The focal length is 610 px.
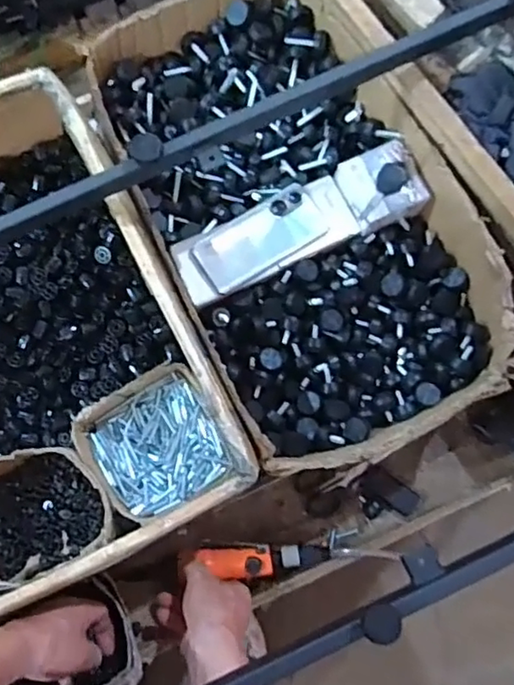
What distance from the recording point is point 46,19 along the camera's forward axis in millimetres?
1523

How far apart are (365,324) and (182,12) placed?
1.529 feet

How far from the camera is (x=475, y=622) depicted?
1379mm

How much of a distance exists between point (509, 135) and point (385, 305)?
22.2cm

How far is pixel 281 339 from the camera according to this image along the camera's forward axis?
0.749m

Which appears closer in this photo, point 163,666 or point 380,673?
point 163,666

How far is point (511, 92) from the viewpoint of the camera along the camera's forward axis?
0.713m

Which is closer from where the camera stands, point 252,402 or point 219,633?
point 219,633

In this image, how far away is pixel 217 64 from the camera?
0.802 m

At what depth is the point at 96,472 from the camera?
2.242 feet

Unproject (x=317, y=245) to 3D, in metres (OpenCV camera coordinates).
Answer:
(0.071, -0.119, 0.764)

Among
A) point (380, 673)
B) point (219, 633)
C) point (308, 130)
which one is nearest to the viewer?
point (219, 633)

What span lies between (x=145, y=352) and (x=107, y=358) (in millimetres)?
55

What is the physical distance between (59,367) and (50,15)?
121.4cm

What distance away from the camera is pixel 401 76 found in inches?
28.02

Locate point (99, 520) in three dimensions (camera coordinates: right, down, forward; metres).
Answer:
(-0.179, 0.201, 0.671)

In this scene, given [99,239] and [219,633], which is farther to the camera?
[99,239]

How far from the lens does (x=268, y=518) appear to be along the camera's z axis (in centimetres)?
76.8

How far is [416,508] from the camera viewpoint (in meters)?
0.796

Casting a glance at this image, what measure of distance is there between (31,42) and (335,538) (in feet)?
4.601

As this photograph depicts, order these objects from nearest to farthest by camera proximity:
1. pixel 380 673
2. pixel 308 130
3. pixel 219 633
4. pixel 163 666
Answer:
pixel 219 633
pixel 163 666
pixel 308 130
pixel 380 673

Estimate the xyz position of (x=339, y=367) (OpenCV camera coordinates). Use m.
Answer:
(0.097, 0.030, 0.751)

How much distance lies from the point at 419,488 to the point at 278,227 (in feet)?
1.277
